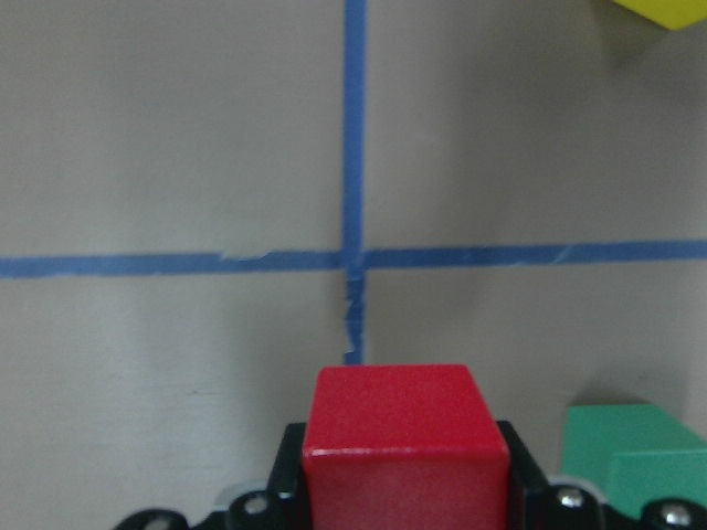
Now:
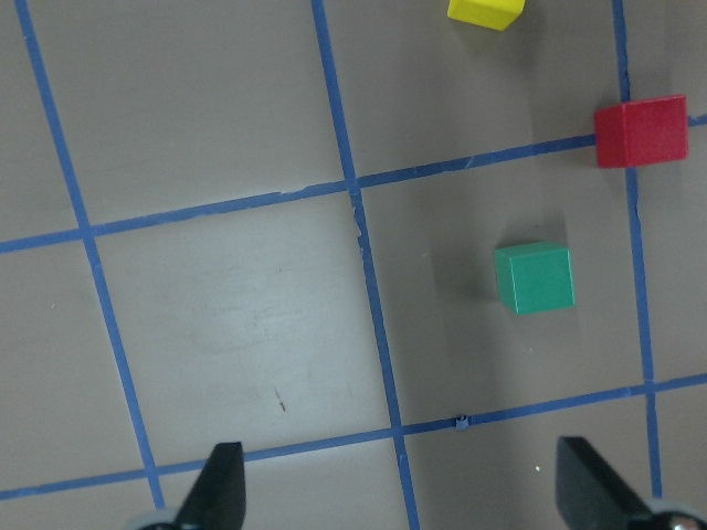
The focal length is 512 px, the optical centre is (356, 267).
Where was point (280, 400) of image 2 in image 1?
out of view
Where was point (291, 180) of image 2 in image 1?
[242, 235]
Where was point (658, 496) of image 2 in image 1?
out of view
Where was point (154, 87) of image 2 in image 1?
out of view
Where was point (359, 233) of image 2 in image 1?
[349, 347]
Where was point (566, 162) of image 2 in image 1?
out of view
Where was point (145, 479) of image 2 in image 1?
out of view
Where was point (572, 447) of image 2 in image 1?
on the gripper
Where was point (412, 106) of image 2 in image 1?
[484, 141]
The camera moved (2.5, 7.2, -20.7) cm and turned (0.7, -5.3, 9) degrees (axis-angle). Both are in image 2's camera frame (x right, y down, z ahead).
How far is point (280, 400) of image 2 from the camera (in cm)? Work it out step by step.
Match in image 1: out of view, so can't triangulate
Depth by eye ≈ 48.7 cm
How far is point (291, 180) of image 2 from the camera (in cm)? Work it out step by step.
Match in image 1: (242, 235)
Lens distortion: small
Without the rotation = (242, 235) rotated by (-0.7, 5.3, -9) degrees = (288, 256)
Shift in y = 256 - 180 = 76 px
Pixels from centre = 256 - 267 = -11 px
Depth = (focal length × move down - pixels from centre × move ahead) / shift = (512 × 7.2 - (-11) × (-20.7)) / 76 = (3686.4 - 227.7) / 76 = 3458.7 / 76 = 45.5 cm
